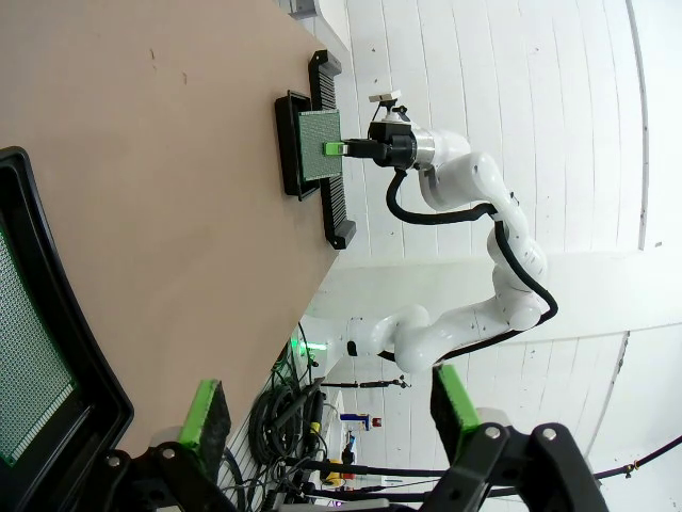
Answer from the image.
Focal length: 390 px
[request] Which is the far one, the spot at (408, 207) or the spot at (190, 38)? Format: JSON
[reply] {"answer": "spot at (408, 207)"}
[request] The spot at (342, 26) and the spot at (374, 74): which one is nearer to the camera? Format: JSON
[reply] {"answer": "spot at (342, 26)"}
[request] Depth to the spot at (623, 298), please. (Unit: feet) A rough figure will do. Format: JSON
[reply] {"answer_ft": 6}
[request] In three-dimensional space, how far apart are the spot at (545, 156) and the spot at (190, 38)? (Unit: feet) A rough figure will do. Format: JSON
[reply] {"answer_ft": 7}
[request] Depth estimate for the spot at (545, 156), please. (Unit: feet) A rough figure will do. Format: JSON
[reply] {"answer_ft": 6}
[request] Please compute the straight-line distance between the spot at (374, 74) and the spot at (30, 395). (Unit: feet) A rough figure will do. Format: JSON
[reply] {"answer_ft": 7}
